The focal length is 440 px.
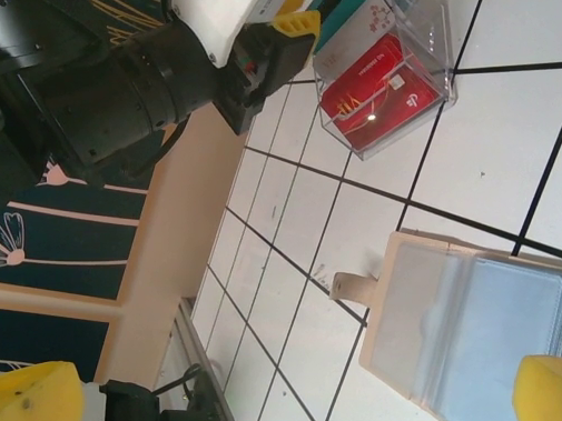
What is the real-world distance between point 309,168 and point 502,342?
0.294 meters

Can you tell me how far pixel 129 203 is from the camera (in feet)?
2.375

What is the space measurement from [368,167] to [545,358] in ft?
1.014

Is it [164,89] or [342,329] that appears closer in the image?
[164,89]

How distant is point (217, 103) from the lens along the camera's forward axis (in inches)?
12.34

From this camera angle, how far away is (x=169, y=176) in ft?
2.410

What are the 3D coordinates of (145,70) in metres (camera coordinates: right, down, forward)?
(-0.078, -0.081, 0.256)

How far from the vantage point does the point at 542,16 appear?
0.860 feet

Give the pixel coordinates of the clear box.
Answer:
(434, 32)

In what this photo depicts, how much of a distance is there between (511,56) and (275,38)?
0.490 ft

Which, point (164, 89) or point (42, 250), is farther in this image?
point (42, 250)

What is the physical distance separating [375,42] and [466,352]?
223mm

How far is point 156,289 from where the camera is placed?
778 mm

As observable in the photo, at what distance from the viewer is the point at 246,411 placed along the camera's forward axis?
1.562 ft

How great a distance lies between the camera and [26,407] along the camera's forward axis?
7.5 centimetres

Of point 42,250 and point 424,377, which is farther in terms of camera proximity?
point 42,250

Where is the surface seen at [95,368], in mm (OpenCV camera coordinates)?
(-329, 280, 771)

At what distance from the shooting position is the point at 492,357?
0.228 meters
